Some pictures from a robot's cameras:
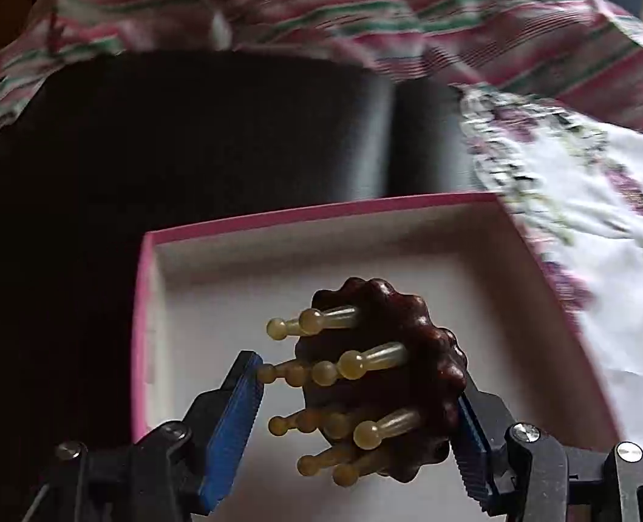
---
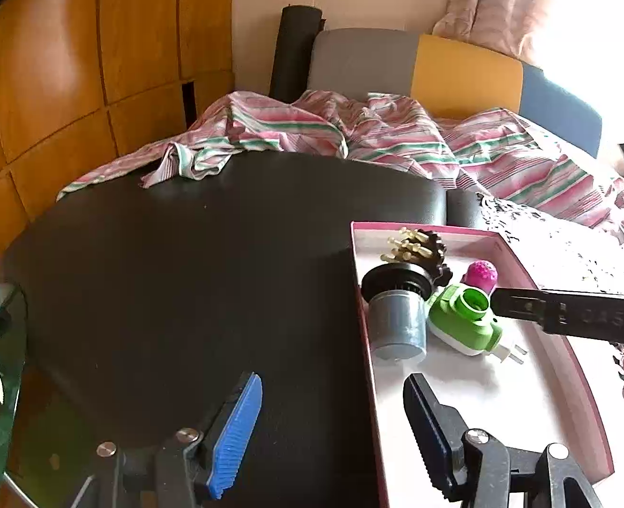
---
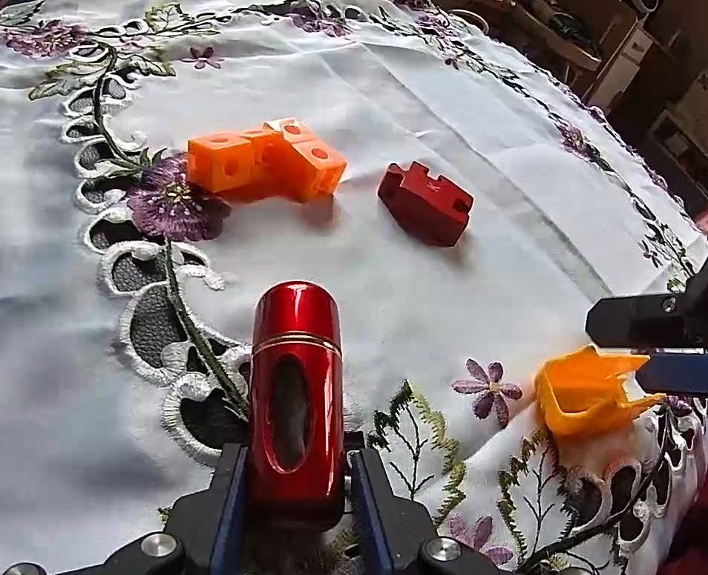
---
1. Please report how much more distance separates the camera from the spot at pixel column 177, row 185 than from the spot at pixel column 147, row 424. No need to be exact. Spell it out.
Sixty-nine millimetres.
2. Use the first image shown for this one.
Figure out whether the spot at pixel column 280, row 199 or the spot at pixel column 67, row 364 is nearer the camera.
The spot at pixel column 67, row 364.
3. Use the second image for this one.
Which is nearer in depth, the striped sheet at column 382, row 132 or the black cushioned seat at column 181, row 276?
The black cushioned seat.
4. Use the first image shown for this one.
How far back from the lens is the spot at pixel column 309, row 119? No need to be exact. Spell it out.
Two hundred eighty-five millimetres.
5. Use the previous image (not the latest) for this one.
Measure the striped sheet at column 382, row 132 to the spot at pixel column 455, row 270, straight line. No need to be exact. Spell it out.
Five hundred five millimetres.
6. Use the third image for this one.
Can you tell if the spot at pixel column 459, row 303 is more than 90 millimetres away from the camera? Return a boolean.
True
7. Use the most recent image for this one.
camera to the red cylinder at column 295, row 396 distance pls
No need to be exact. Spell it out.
One hundred fourteen millimetres.
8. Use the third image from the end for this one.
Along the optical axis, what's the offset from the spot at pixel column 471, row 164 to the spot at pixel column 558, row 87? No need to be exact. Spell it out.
One hundred seventy-seven millimetres.
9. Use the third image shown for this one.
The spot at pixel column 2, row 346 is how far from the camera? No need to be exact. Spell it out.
One hundred twelve millimetres.
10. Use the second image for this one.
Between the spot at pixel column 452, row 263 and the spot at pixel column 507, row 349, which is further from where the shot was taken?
The spot at pixel column 452, row 263.
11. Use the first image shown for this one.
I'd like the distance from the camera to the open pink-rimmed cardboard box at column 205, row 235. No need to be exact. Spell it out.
One hundred seventy-three millimetres.
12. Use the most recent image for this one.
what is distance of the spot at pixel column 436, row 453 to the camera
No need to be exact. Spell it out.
One hundred forty-two millimetres.
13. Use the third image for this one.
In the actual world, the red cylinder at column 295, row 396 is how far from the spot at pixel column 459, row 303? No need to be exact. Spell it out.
One hundred five millimetres.
